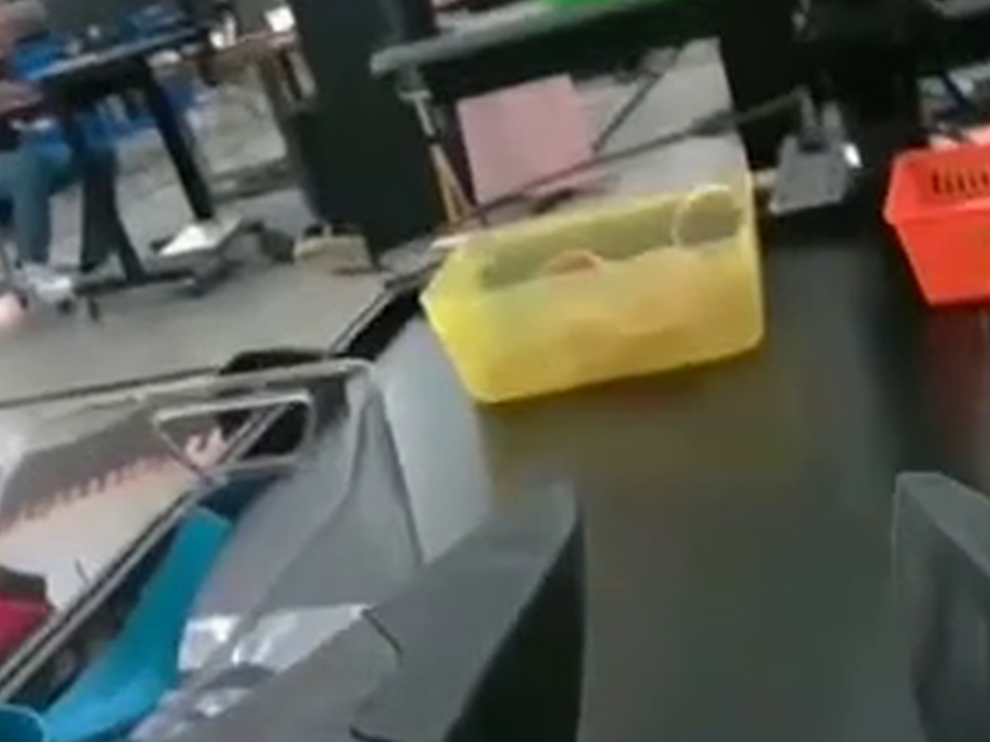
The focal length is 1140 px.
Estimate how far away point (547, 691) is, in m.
0.085
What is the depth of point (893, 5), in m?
0.690
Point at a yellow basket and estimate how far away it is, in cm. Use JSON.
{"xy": [596, 295], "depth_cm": 60.6}
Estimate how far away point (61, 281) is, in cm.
477.9
